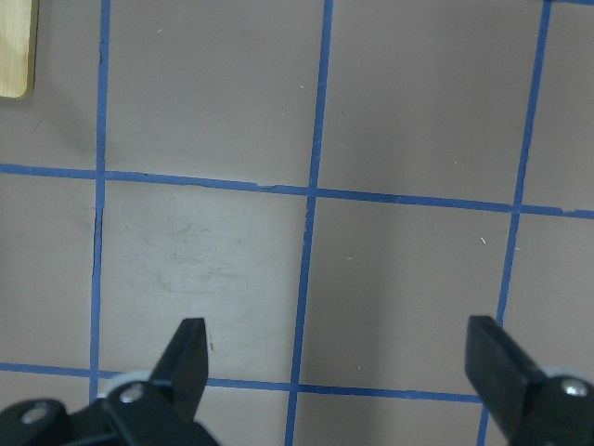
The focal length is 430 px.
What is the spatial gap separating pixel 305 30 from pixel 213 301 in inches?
12.65

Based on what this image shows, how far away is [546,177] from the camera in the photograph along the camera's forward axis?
0.499 m

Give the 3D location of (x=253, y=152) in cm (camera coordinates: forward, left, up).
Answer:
(48.6, 5.7, 7.7)

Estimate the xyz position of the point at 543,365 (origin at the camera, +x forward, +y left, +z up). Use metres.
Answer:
(0.528, -0.291, -0.176)

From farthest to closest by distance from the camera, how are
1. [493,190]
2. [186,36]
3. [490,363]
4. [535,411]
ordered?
[493,190], [186,36], [490,363], [535,411]

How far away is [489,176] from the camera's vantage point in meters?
0.497

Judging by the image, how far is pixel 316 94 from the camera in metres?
0.480

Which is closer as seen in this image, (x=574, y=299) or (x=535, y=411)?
(x=535, y=411)

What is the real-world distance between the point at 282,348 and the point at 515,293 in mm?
284

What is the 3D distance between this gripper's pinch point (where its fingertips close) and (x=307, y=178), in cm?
34.3

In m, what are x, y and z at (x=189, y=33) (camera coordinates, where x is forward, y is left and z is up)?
(0.469, 0.124, 0.202)

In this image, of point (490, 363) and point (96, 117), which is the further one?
point (96, 117)

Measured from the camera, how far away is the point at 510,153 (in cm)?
49.5

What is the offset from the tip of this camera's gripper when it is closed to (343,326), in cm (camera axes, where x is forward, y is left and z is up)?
(35.5, -3.5, -8.6)

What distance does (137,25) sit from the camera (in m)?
0.466

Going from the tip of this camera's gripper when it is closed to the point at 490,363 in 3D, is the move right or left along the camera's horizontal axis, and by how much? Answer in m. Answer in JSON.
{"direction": "right", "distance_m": 0.042}

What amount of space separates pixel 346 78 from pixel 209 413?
424mm

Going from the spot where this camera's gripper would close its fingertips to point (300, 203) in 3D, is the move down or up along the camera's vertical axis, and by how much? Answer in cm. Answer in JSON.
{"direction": "up", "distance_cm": 5.9}

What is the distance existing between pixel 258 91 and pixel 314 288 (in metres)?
0.231

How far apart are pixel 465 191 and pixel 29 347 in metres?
0.538

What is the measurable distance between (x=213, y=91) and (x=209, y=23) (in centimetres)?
7.1

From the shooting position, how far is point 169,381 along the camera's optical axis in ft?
0.358

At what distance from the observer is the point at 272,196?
49.3 cm

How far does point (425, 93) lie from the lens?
0.483 metres

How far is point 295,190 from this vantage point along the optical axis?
493 millimetres

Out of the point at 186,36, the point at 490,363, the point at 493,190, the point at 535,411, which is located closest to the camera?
the point at 535,411
